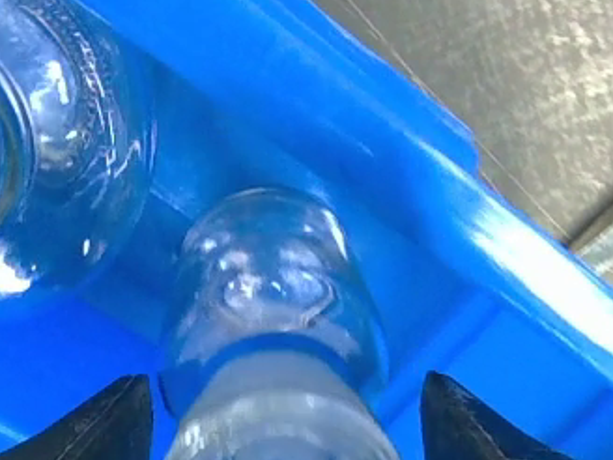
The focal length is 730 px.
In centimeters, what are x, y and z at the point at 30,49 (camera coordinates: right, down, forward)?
(-4.5, -2.9, 12.0)

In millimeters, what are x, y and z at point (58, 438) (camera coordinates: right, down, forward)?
(-36, 30, 103)

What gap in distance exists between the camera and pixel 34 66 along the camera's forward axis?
0.395 ft

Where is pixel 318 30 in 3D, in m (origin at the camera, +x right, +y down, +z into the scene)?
(0.001, -0.026, 0.098)

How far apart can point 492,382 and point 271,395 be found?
7.7cm

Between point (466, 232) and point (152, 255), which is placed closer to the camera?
point (466, 232)

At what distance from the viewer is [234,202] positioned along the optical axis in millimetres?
171

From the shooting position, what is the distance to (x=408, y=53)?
0.586 feet

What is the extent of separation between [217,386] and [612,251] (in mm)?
133

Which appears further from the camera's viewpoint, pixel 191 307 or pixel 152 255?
pixel 152 255

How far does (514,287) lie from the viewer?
109mm

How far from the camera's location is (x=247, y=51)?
0.097 metres

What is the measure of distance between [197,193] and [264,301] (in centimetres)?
5.9

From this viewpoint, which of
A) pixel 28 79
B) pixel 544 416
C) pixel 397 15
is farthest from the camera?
pixel 397 15

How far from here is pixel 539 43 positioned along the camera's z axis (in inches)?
7.08

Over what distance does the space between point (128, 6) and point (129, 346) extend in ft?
0.380

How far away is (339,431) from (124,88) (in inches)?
2.76

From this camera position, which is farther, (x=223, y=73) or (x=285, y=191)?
(x=285, y=191)

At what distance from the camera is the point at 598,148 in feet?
0.626

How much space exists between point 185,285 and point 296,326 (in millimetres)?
33

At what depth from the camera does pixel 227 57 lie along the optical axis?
0.097 m

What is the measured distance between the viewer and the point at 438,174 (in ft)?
0.337

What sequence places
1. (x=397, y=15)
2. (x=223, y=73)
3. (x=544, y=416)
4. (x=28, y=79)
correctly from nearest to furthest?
(x=223, y=73) → (x=28, y=79) → (x=544, y=416) → (x=397, y=15)
